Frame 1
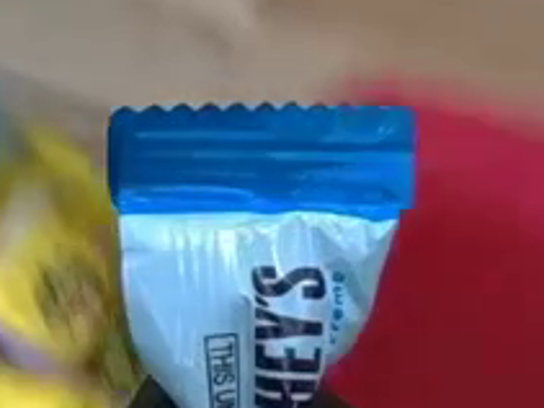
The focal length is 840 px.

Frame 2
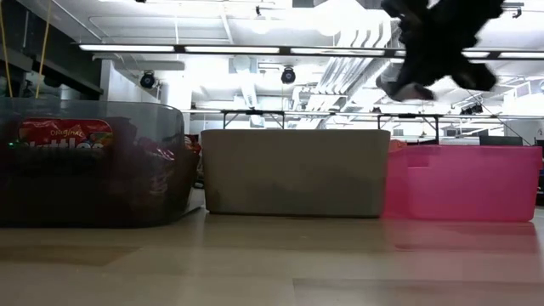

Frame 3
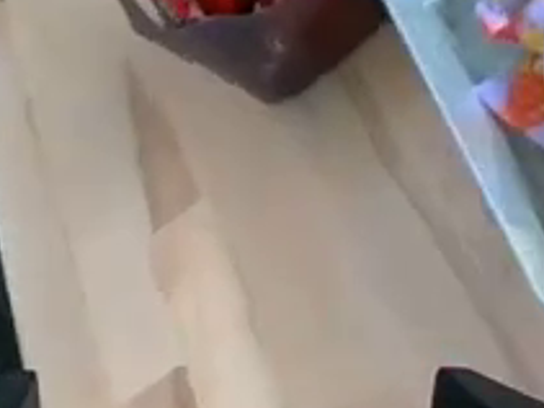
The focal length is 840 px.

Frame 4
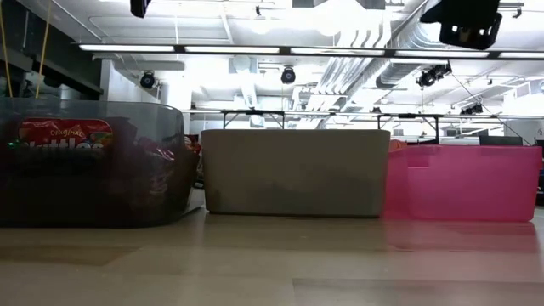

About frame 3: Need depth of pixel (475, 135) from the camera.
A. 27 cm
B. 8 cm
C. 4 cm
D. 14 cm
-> A
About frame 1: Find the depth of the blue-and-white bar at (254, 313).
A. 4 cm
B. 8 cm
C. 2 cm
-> B
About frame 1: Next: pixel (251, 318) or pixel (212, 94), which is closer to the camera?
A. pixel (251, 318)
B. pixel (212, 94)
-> A
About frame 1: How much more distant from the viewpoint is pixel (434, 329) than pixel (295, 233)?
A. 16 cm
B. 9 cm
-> A
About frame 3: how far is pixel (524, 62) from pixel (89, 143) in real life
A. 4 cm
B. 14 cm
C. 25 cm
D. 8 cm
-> C
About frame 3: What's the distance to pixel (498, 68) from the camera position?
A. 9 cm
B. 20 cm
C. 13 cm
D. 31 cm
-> D
